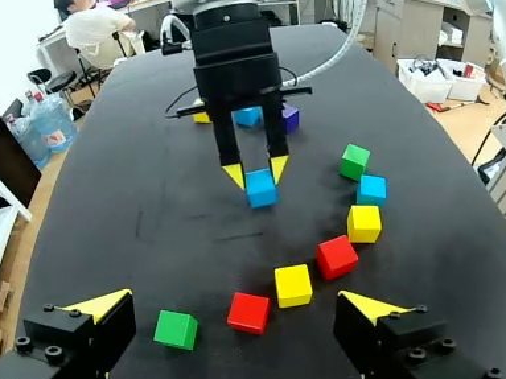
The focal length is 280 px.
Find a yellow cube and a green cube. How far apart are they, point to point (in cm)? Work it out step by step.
Yellow cube: at (292, 279), depth ≈ 23.9 cm
Green cube: at (175, 326), depth ≈ 22.4 cm
Offset across the image ≈ 11.3 cm
Depth offset = 23.9 − 22.4 = 1.5 cm
Total distance = √(offset across the image² + depth offset²) = √(11.3² + 1.5²) = 11.4 cm
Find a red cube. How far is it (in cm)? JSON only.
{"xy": [336, 254], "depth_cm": 24.7}
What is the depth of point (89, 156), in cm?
45.5
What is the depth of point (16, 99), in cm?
176.7
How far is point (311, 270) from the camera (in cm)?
27.1
